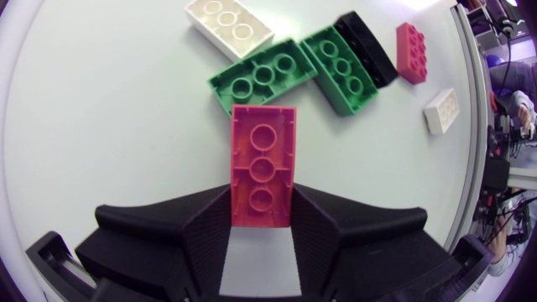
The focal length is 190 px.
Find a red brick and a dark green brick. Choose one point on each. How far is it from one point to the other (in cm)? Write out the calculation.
Red brick: pixel (262, 164), depth ~ 9.6 cm
Dark green brick: pixel (262, 77), depth ~ 11.8 cm
Offset across the image ~ 5.2 cm
Depth offset = 11.8 - 9.6 = 2.2 cm
Straight-line distance = sqrt(offset across the image**2 + depth offset**2) = sqrt(5.2**2 + 2.2**2) = 5.6 cm
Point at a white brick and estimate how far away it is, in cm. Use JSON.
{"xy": [228, 24], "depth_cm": 11.4}
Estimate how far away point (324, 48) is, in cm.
12.2
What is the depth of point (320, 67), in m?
0.119
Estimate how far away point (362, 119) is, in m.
0.142
